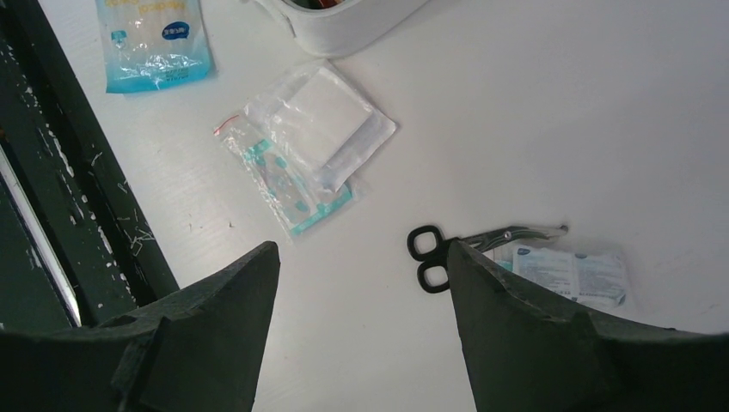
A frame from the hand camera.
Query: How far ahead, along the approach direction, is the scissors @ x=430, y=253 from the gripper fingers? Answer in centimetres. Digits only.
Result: 10
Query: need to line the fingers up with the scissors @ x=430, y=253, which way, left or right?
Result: right
